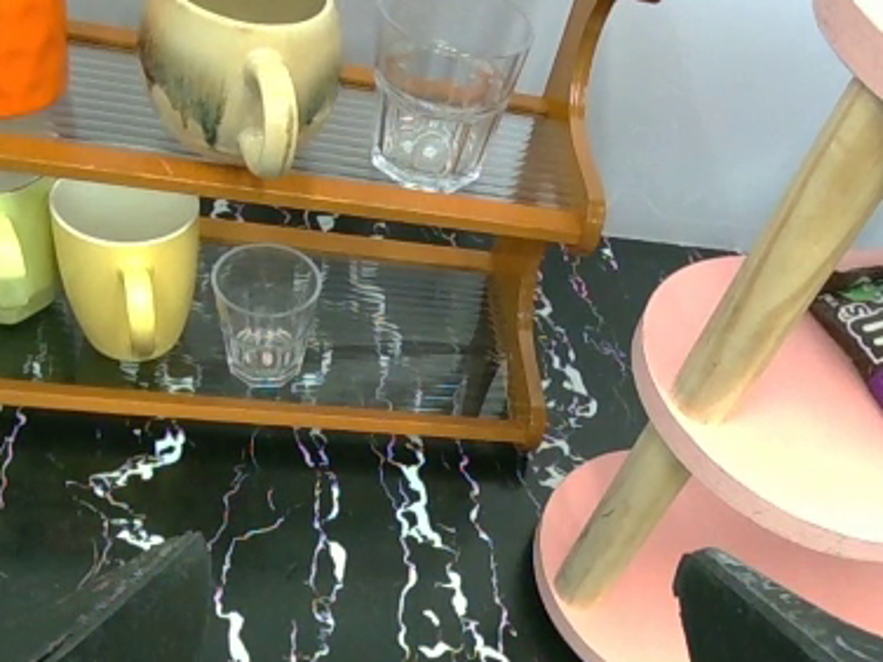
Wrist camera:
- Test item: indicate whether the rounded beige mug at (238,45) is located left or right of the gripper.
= left
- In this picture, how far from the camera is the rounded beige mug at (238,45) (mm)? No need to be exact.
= 421
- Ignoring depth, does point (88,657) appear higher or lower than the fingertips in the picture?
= lower
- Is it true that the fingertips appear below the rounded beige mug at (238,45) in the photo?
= yes
